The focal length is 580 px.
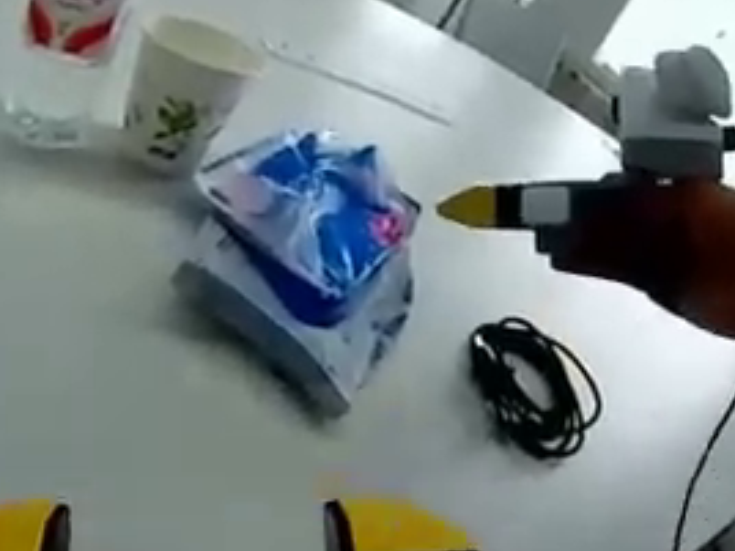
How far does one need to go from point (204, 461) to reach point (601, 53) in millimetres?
3250

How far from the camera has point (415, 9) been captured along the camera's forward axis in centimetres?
375.8

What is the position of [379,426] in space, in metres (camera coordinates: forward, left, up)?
(0.285, -0.008, -0.074)

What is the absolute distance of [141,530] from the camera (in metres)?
0.178

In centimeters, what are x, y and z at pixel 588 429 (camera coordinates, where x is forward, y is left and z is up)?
(40.3, -17.1, -11.1)

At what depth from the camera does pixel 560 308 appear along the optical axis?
0.522 meters

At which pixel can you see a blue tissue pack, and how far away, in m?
(303, 253), 0.294 m

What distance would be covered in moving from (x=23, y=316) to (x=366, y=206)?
242 mm

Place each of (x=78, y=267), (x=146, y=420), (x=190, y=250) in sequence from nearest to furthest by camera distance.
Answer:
1. (x=146, y=420)
2. (x=78, y=267)
3. (x=190, y=250)

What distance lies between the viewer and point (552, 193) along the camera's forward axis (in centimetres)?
31.4

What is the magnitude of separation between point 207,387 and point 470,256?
11.60 inches

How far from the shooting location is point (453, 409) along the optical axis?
32.8cm

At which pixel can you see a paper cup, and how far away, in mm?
(187, 89), 283 mm

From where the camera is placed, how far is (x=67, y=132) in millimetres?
284

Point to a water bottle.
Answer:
(80, 12)

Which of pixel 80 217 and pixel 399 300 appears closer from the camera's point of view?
pixel 80 217

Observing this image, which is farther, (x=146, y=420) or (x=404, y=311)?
(x=404, y=311)

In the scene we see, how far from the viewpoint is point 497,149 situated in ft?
2.550

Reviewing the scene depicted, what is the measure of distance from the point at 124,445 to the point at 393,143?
1.423 feet

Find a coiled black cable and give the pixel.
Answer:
(527, 385)

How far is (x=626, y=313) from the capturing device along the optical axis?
0.630 m
